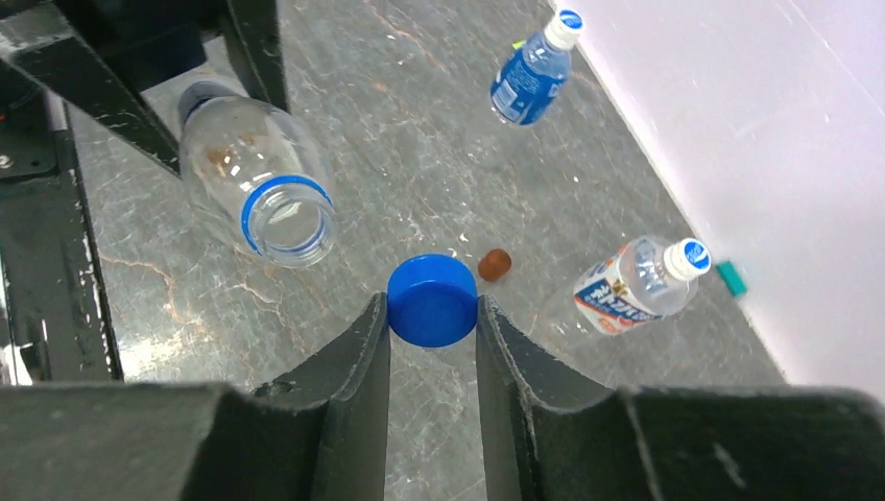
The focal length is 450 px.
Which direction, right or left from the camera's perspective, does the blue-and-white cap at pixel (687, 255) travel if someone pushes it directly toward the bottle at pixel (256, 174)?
left

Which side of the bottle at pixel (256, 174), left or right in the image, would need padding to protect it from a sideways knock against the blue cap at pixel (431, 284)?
right

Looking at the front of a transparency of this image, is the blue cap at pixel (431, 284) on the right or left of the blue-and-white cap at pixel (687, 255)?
left

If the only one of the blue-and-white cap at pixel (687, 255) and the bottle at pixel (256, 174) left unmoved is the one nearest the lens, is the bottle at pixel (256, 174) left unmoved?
yes

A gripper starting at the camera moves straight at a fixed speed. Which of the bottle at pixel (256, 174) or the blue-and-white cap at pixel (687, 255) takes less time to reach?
the bottle

